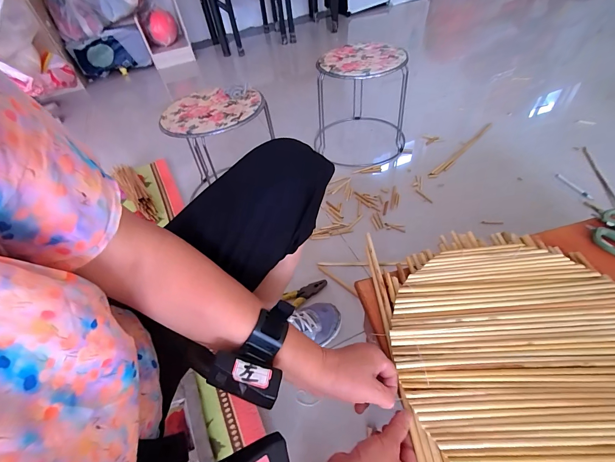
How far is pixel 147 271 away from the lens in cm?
28.2

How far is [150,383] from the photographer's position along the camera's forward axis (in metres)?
0.31

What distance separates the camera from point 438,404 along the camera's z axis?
35.7 cm

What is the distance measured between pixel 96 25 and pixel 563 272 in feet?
8.22

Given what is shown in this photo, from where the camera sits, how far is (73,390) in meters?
0.21

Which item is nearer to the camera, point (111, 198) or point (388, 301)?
point (111, 198)

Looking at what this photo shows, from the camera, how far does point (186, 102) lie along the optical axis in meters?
0.86

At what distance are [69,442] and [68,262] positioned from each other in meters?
0.12

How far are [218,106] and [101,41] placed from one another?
1.66 metres

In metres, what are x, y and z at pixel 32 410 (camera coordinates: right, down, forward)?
(-0.166, 0.108, 0.180)

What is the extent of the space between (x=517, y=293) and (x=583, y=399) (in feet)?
0.45

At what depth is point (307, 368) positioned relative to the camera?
327 mm

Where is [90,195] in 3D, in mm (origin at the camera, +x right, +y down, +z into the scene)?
(-158, -25, 218)

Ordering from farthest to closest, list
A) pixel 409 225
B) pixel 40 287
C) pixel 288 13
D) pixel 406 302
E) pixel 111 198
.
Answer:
1. pixel 288 13
2. pixel 409 225
3. pixel 406 302
4. pixel 111 198
5. pixel 40 287

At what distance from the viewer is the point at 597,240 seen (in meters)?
0.51

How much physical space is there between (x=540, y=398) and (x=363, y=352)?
206mm

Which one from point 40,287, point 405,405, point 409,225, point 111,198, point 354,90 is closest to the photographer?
point 40,287

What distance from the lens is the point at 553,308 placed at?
1.361ft

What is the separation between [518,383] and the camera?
0.36 m

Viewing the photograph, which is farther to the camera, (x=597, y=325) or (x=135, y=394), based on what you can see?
(x=597, y=325)

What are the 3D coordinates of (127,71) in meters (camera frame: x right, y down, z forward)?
(-1.189, -1.054, 1.978)

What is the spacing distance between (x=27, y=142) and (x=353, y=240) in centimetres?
74.9

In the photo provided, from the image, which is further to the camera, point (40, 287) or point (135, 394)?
point (135, 394)
